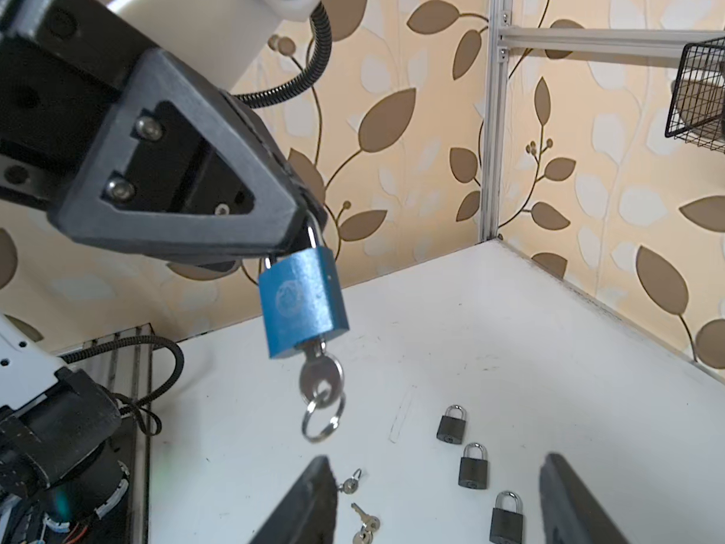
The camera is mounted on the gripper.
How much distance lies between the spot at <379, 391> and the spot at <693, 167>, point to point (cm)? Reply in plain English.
The spot at <379, 391> and the spot at <693, 167> are 54.4 centimeters apart.
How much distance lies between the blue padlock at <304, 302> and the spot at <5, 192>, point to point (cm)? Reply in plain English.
The blue padlock at <304, 302> and the spot at <5, 192> are 11.1 centimeters apart.
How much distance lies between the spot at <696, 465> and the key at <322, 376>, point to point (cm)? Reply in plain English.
The spot at <696, 465> and the key at <322, 376> are 53.3 centimeters apart.
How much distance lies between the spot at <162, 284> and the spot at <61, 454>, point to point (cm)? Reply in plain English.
The spot at <162, 284> and the spot at <61, 454> are 37.4 centimeters apart.
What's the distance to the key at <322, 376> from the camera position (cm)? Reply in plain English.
From where the picture was taken, the key at <322, 376> is about 11.6 centimeters away.
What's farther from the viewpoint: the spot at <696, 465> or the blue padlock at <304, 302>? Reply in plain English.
Measured from the camera, the farther of the spot at <696, 465> and the blue padlock at <304, 302> is the spot at <696, 465>.
